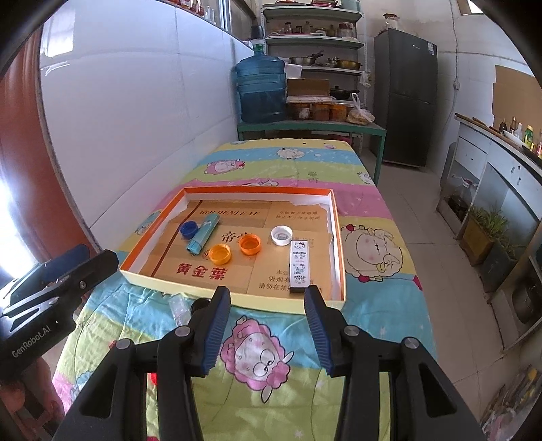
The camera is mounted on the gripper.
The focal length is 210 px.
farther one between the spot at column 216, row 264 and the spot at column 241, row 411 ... spot at column 216, row 264
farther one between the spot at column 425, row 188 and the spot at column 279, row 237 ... spot at column 425, row 188
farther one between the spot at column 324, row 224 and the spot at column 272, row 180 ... spot at column 272, row 180
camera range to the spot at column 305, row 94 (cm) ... 97
